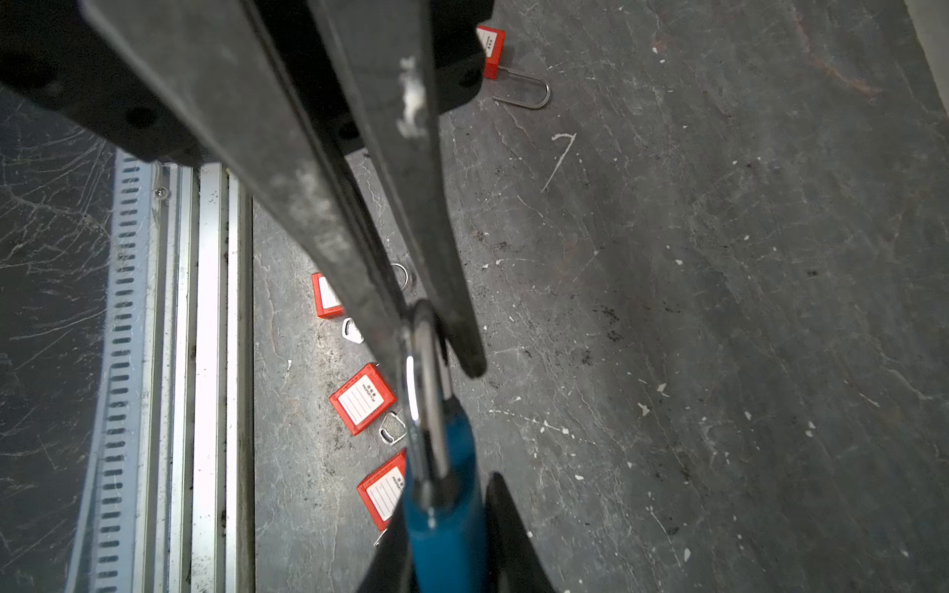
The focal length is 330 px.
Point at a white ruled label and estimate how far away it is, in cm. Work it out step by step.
Pixel: (360, 401)
Edge pixels: (346, 411), (375, 387)
Apparent size = sqrt((375 - 346)^2 + (411 - 387)^2) = 38 px
Physical size: about 3.1 cm
Depth = focal length * physical size / apparent size = 330 * 3.1 / 38 = 26.9 cm
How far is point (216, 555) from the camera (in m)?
0.29
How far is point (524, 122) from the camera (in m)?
0.34
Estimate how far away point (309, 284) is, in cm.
32.2
